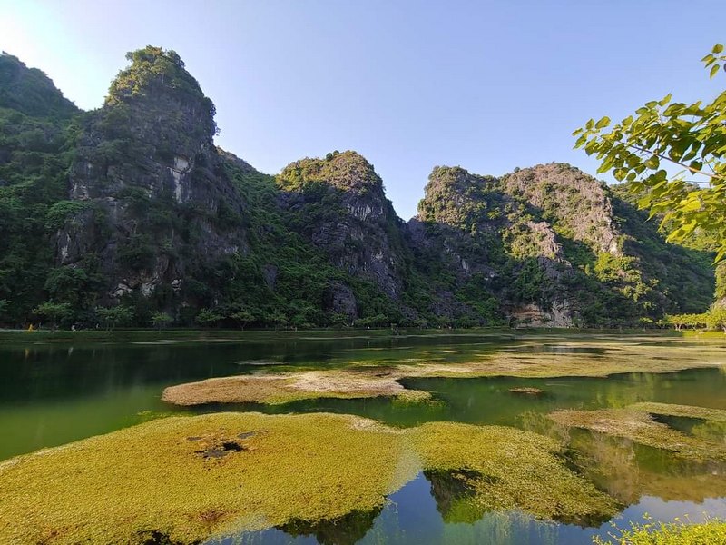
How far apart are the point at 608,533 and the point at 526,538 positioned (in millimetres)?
1349

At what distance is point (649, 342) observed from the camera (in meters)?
57.4

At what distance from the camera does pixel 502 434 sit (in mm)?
11344

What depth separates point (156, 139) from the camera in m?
75.9

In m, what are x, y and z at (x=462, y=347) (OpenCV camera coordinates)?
(12.18, 9.18, 47.31)

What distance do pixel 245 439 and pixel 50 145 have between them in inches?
3377

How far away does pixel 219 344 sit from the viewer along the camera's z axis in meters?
45.5

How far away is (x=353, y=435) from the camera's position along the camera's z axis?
11.0 meters

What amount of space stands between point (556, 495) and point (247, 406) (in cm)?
1089

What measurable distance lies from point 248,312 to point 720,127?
67.2 metres

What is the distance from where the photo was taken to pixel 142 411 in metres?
13.7

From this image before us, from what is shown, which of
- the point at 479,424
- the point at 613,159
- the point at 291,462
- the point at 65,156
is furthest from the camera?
the point at 65,156

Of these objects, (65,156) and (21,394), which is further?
(65,156)

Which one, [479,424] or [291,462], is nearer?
[291,462]

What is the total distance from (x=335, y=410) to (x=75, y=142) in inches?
3214

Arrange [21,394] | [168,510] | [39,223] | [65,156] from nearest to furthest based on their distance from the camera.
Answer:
[168,510] → [21,394] → [39,223] → [65,156]

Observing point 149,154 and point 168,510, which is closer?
point 168,510

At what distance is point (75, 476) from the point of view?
7.93 meters

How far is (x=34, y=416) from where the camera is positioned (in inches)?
496

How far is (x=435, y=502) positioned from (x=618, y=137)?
6918 mm

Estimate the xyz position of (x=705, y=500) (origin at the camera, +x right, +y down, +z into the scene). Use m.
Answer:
(6.59, 4.38, 7.43)

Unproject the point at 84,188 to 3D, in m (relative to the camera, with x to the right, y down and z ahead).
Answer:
(-45.26, -13.66, 62.81)

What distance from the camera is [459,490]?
306 inches
